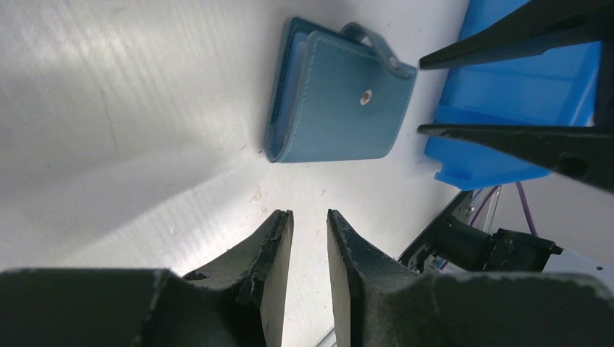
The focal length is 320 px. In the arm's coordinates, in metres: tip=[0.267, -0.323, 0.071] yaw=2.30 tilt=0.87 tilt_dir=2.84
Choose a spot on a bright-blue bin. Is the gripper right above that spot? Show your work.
Bright-blue bin: at (533, 90)
Spot straight below the gripper: (246, 180)
Error right in the picture ≈ 0.235 m
Error up in the picture ≈ 0.029 m
Picture right, in the arm's axes = (cos(yaw), sin(yaw)) = (cos(2.30), sin(2.30)) = (-0.666, 0.746)
Picture up, in the arm's axes = (-sin(yaw), cos(yaw)) = (-0.746, -0.666)
Move = error right · picture right + error up · picture up = 0.235 · (-0.666, 0.746) + 0.029 · (-0.746, -0.666) = (-0.178, 0.156) m
Goal = tip + move = (0.267, -0.323) + (-0.178, 0.156) = (0.089, -0.167) m
Length of the move = √((-0.178)² + 0.156²) = 0.237 m
Lined up (within 0.02 m)? 0.237 ≥ 0.02, so no
